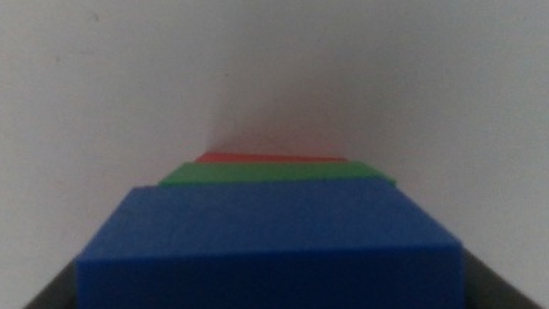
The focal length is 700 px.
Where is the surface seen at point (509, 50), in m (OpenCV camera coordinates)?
(0.083, -0.037, 0.250)

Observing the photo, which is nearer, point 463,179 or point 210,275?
point 210,275

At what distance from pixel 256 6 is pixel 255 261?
0.149 metres

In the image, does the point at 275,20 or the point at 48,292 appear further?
the point at 275,20

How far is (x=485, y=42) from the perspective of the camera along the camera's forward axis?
0.249 meters

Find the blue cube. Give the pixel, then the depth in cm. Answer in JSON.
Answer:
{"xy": [269, 292], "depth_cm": 10.9}

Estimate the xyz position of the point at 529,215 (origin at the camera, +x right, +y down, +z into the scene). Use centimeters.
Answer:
(9.0, 2.1, 25.2)

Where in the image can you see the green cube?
(276, 172)

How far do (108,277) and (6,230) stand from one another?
0.494 feet

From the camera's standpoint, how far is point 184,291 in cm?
10.7

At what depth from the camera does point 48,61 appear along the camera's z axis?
23.8cm

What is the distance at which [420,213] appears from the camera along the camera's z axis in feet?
0.446

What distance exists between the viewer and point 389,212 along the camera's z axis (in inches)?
5.42

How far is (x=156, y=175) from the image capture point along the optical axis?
0.794 ft

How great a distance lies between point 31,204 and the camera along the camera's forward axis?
24.0 centimetres

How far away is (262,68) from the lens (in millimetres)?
243

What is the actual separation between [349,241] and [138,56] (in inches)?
5.72

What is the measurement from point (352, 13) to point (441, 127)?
5.1 cm
